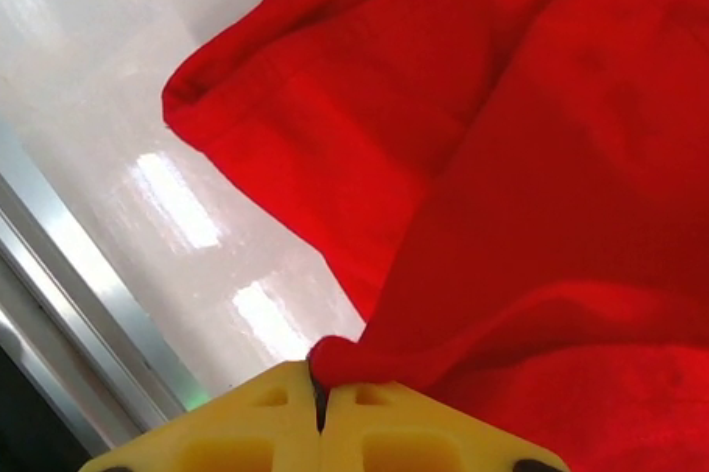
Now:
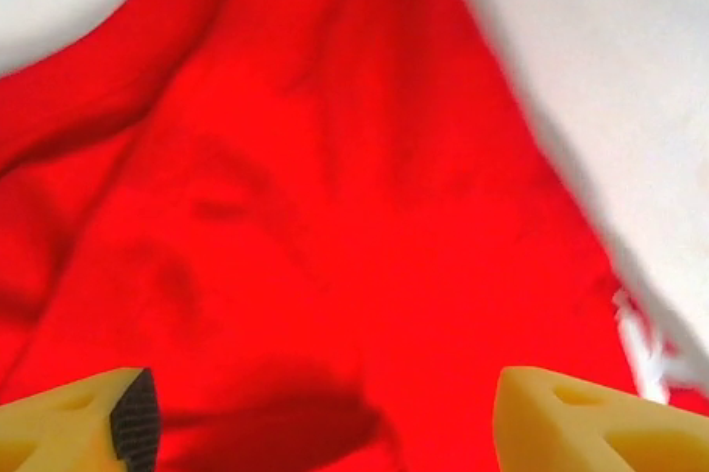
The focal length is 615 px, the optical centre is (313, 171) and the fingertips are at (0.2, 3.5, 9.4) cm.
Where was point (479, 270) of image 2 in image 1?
out of view
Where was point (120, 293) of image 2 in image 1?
[555, 115]
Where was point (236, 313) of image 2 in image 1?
[688, 165]
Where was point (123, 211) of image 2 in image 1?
[582, 13]
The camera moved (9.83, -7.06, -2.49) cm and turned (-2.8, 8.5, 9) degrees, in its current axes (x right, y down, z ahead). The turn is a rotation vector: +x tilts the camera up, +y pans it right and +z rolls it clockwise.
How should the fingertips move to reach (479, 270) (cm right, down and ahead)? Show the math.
Same point in image 1: out of view, so can't triangulate
Depth by eye ≈ 20.2 cm
Right of the camera = (x - centre x) * depth / focal length = (479 - 313) * 20.2 / 615 = 5.5 cm
Down from the camera = (y - centre y) * depth / focal length = (270 - 171) * 20.2 / 615 = 3.3 cm
Offset = (right, down, depth) - fingertips = (5.5, 3.3, 20.2) - (0.2, 3.5, 9.4) = (5.3, -0.2, 10.8) cm
Between the fingers? no
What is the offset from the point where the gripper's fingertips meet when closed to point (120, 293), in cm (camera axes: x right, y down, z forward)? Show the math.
Same point in image 1: (555, 115)
Lens distortion: small
Corrected for the turn = (555, 115) rotated by (2.8, -8.5, -9) degrees = (443, 59)
Shift in x = 443 - 120 = 323 px
Pixels from centre = 443 - 313 = 130 px
Depth = (focal length * move right - pixels from centre * move ahead) / shift = (615 * 9.83 - 130 * (-2.49)) / 323 = (6045.45 - (-323.7)) / 323 = 6369.15 / 323 = 19.7 cm
Right of the camera = (x - centre x) * depth / focal length = (120 - 313) * 19.7 / 615 = -6.2 cm
Down from the camera = (y - centre y) * depth / focal length = (293 - 171) * 19.7 / 615 = 3.9 cm
Offset = (right, down, depth) - fingertips = (-6.2, 3.9, 19.7) - (0.2, 3.5, 9.4) = (-6.4, 0.4, 10.3) cm
Between the fingers? no
